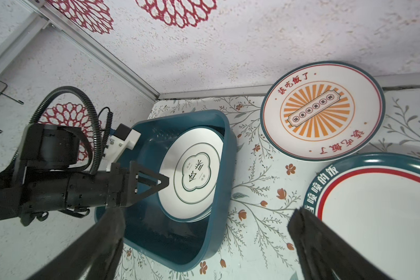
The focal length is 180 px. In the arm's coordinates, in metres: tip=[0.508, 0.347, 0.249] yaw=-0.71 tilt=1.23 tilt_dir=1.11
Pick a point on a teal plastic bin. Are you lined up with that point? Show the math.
Teal plastic bin: at (222, 183)
Spot straight below the gripper: (303, 250)
Error right in the image ≈ -0.080 m
Error up in the image ≈ 0.080 m
Image right, in the arm's axes = (cos(yaw), sin(yaw)) = (cos(-0.71), sin(-0.71)) = (0.758, -0.652)
Image up, in the arm's axes = (-sin(yaw), cos(yaw)) = (0.652, 0.758)
Move = error right * image right + error up * image up = -0.080 * (0.758, -0.652) + 0.080 * (0.652, 0.758) = (-0.008, 0.113) m
Target = tip + move = (0.508, 0.347) + (-0.008, 0.113) = (0.500, 0.460) m
Distance to move = sqrt((-0.008)^2 + 0.113^2) = 0.113 m
Lined up (within 0.02 m)? 0.113 >= 0.02, so no
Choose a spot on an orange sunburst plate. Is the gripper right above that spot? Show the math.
Orange sunburst plate: at (320, 112)
Spot straight below the gripper: (303, 250)
Error right in the image ≈ 0.088 m
Error up in the image ≈ 0.174 m
Image right, in the arm's axes = (cos(yaw), sin(yaw)) = (cos(-0.71), sin(-0.71)) = (0.758, -0.652)
Image up, in the arm's axes = (-sin(yaw), cos(yaw)) = (0.652, 0.758)
Move = error right * image right + error up * image up = 0.088 * (0.758, -0.652) + 0.174 * (0.652, 0.758) = (0.180, 0.075) m
Target = tip + move = (0.508, 0.347) + (0.180, 0.075) = (0.688, 0.422) m
Distance to move = sqrt(0.180^2 + 0.075^2) = 0.195 m
Lined up (within 0.02 m)? 0.195 >= 0.02, so no
